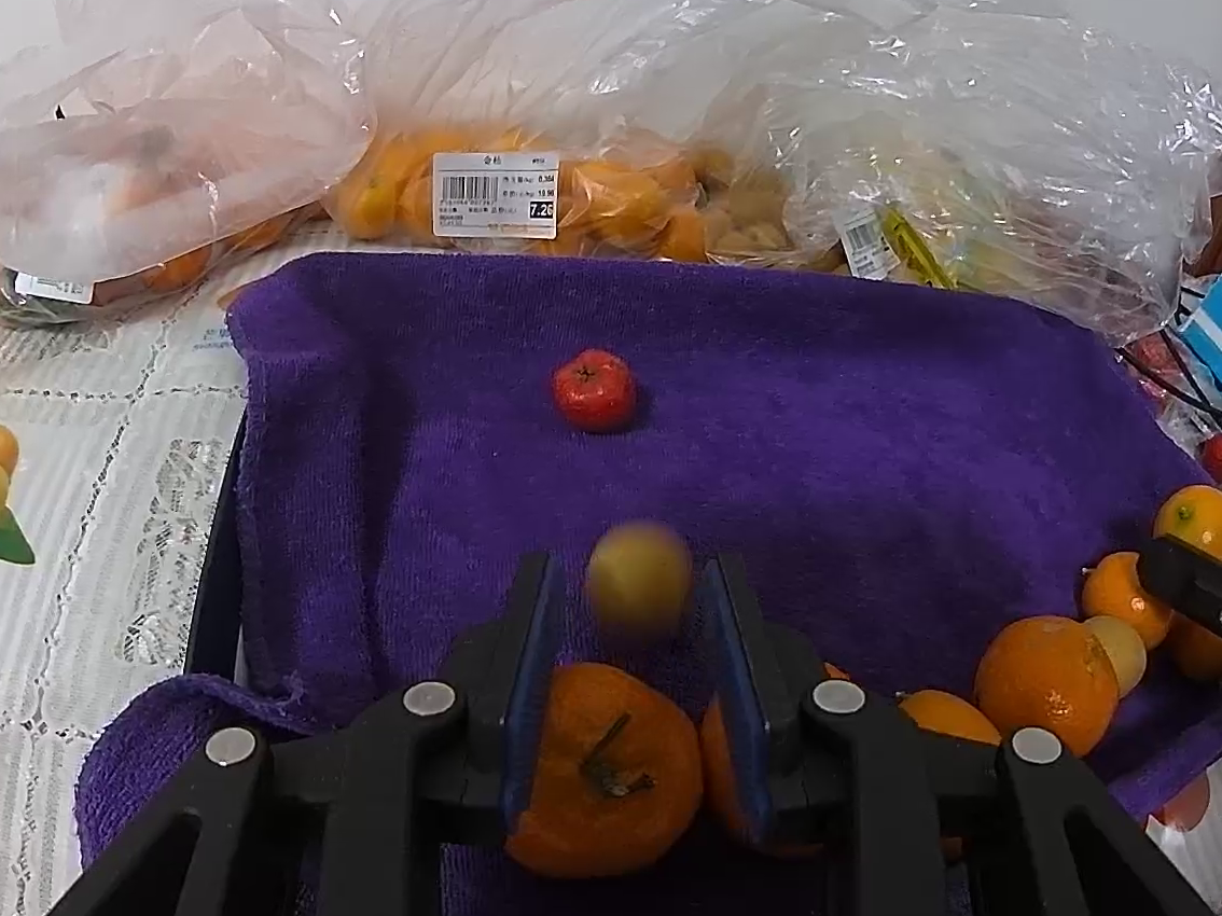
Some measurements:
<question>Set the gripper width for the small red fruit seen at (591, 388): how wide is it in cm?</question>
<answer>2.5 cm</answer>
<question>What depth would a depth sensor at the camera report for the orange seen at (1046, 675) in cm?</question>
<answer>12.8 cm</answer>
